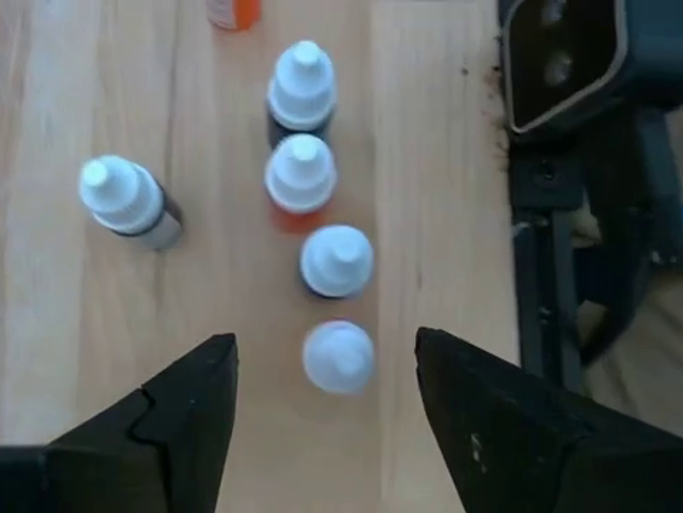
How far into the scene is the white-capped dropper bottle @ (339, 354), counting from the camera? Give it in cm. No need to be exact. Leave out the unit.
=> 10
